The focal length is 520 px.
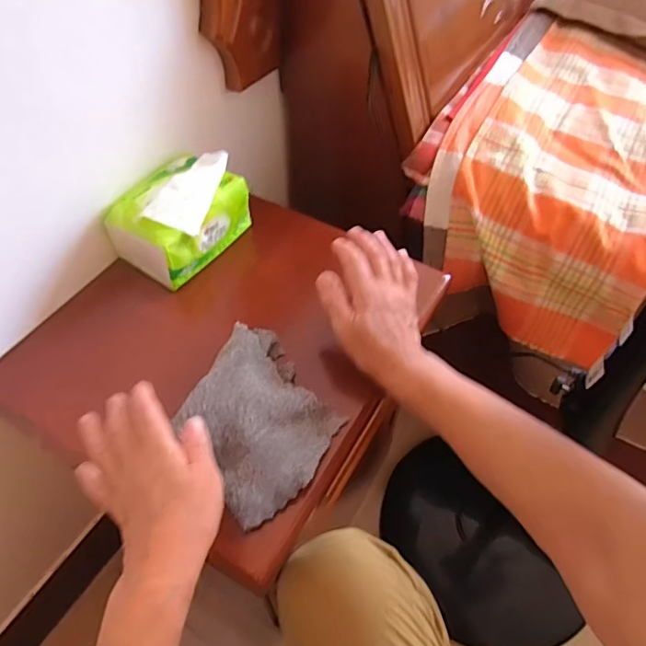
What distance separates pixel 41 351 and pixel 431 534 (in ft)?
2.639

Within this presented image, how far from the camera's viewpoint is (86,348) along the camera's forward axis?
1.738 ft

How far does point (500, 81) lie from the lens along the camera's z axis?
30.02 inches

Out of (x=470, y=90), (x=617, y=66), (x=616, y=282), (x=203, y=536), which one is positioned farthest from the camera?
(x=617, y=66)

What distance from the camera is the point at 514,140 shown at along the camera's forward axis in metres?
0.679

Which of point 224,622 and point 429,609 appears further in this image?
point 224,622

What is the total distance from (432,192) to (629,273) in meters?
0.256

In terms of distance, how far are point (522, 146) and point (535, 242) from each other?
0.131 metres

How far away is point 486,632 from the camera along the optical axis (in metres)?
0.884

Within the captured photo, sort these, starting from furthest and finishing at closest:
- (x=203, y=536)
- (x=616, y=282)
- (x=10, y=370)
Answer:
(x=616, y=282) > (x=10, y=370) > (x=203, y=536)

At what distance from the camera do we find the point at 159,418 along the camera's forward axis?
1.316 feet

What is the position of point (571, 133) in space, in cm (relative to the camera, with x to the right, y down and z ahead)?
(35.1, -26.8, 73.5)

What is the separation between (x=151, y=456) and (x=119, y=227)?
27.5cm

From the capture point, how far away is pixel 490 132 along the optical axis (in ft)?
2.250

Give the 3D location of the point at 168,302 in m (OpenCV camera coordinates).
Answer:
(-0.174, -0.023, 0.586)

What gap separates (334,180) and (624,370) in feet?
2.250

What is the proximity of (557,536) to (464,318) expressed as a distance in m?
0.493

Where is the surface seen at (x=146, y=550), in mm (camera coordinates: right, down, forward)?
(-112, 145, 330)

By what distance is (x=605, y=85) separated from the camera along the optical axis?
816 millimetres

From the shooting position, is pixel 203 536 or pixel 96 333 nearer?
pixel 203 536

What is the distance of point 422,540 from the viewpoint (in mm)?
1020

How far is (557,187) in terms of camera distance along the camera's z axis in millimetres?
656

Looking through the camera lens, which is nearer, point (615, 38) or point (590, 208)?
point (590, 208)
